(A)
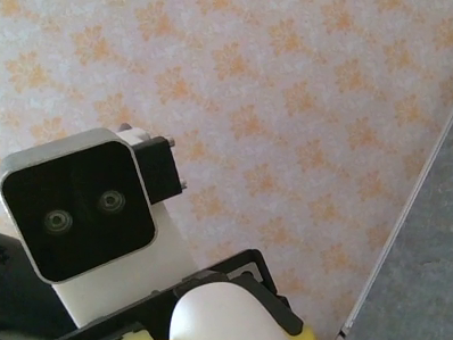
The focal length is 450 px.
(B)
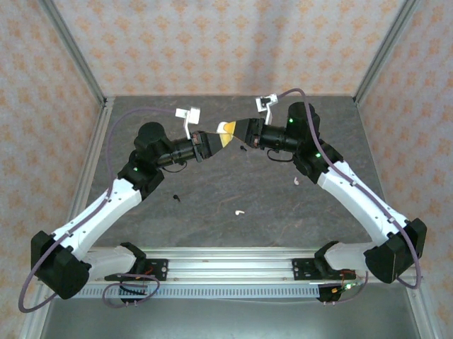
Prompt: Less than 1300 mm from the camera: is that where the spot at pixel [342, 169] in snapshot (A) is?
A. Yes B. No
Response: A

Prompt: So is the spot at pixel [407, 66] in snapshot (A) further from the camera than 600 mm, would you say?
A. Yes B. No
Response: A

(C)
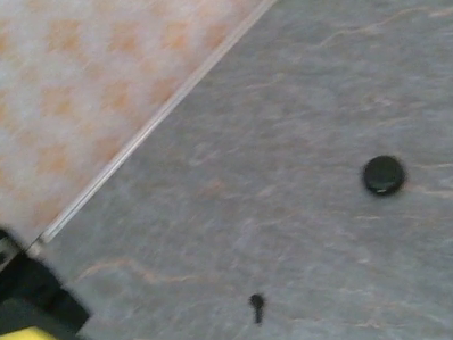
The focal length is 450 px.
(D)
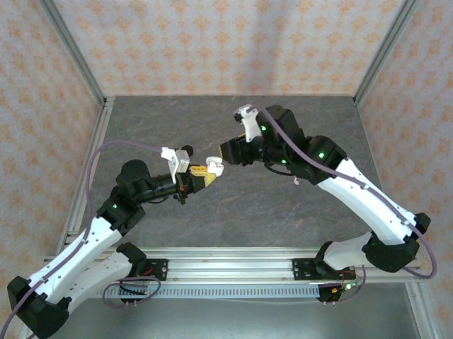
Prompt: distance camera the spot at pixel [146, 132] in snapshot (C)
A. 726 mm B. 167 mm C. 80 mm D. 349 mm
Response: A

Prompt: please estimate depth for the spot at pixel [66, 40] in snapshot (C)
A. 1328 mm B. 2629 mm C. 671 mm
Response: C

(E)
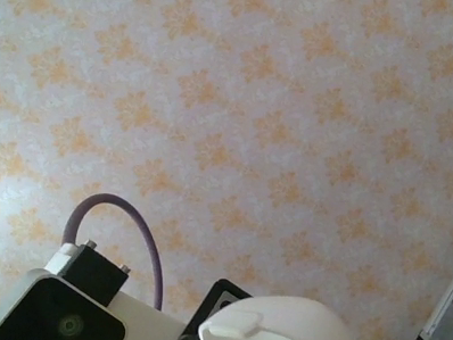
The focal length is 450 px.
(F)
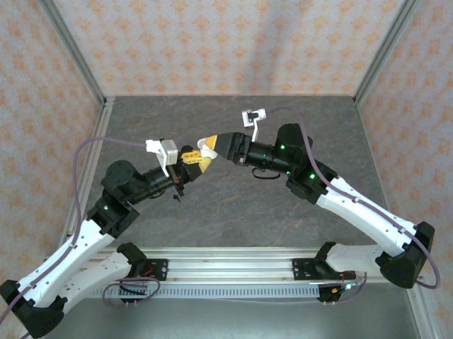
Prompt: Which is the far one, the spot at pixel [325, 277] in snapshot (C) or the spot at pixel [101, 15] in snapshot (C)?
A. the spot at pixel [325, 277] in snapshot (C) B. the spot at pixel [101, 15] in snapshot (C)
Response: B

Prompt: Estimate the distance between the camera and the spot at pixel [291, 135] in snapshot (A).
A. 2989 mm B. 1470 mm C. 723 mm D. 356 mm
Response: C

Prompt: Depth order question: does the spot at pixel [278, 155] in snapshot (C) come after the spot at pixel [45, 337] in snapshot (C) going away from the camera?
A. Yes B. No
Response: A

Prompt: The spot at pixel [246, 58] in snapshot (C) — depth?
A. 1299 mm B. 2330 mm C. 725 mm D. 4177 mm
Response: C

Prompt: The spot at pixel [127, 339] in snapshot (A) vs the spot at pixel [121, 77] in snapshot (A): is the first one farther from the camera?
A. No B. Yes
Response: A

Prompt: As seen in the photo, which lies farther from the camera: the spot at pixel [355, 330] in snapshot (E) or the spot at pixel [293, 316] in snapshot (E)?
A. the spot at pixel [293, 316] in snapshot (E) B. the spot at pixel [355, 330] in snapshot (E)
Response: B

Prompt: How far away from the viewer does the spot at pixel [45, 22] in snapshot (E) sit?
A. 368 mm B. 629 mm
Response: B

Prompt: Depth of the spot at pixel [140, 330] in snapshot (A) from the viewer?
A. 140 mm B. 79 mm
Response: A

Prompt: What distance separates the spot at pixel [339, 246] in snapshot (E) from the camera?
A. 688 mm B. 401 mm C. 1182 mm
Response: A

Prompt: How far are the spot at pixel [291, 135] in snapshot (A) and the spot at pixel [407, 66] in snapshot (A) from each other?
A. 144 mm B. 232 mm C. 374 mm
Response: B

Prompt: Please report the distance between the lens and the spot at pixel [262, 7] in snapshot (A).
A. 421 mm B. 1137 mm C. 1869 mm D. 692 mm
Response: D

